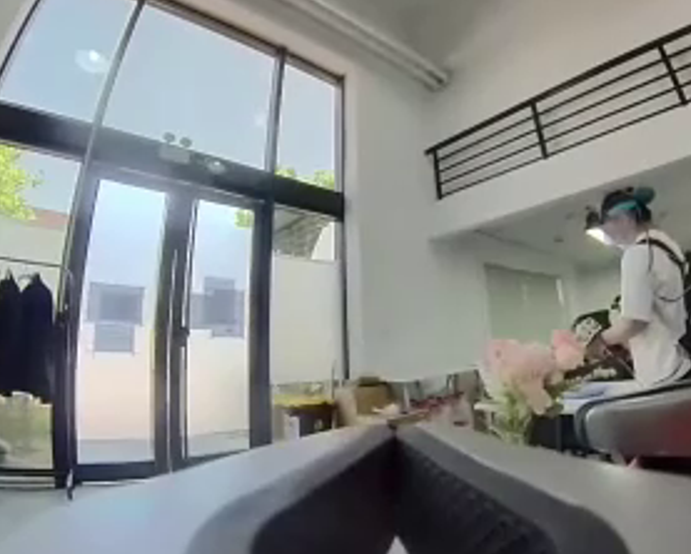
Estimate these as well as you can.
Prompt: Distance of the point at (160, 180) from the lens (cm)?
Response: The point at (160, 180) sits about 291.0 cm away.

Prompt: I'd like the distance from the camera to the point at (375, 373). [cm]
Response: 365.7 cm or so.

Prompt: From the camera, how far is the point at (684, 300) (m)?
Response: 0.983 m from the camera.

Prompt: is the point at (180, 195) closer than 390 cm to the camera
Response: yes

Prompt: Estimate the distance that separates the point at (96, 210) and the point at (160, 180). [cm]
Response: About 57.6 cm, straight-line.

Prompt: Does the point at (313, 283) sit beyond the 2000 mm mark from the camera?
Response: yes

